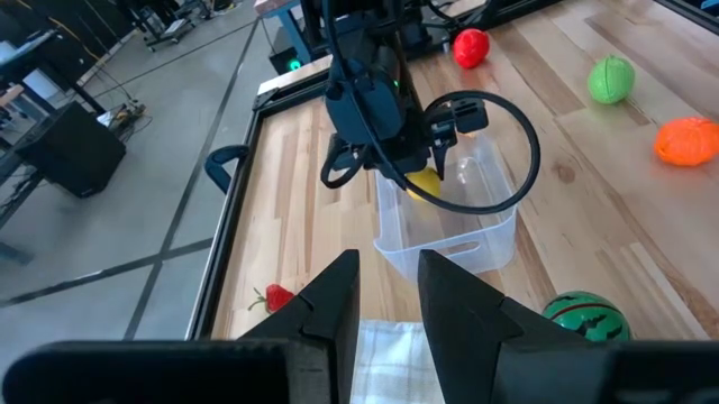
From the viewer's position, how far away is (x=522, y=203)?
0.426 m

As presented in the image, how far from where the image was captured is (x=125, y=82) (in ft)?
17.339

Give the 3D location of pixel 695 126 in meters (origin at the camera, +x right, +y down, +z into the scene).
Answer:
(0.332, -0.079, 0.358)

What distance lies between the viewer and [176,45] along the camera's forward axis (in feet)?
18.589

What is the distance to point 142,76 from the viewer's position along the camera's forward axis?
527.8 centimetres

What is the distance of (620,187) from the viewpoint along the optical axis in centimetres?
39.0

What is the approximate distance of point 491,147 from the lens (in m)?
0.489

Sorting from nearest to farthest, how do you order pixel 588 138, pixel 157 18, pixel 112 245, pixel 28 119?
pixel 588 138, pixel 112 245, pixel 28 119, pixel 157 18

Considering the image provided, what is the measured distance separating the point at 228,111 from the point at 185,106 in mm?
881

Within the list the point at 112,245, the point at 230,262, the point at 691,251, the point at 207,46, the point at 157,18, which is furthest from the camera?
the point at 157,18

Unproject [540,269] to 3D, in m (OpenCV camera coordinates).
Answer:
(0.181, 0.065, 0.368)

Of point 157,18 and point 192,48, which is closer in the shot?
point 192,48

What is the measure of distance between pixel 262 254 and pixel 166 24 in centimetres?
679.6

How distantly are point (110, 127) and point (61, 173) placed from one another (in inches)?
40.21

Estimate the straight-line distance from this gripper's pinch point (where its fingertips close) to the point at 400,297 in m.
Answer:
0.315

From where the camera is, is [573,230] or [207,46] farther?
[207,46]

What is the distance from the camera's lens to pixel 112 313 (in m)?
2.120

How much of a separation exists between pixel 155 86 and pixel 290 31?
3.999m

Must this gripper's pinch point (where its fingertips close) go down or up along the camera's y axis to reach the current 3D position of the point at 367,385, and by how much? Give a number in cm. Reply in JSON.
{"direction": "down", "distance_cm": 15.0}

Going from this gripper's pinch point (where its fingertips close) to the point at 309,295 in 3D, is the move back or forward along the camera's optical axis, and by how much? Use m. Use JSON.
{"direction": "back", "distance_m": 0.035}

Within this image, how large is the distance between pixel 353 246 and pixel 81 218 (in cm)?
362.4

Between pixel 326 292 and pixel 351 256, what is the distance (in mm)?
26

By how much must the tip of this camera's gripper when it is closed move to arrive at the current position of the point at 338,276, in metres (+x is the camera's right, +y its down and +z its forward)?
(-0.016, -0.002, -0.025)

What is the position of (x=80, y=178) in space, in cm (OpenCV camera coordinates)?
(-257.4, -24.3, 328.4)

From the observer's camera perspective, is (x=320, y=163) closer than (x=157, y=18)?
Yes

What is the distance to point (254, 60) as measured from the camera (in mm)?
4064

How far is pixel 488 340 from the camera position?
63mm
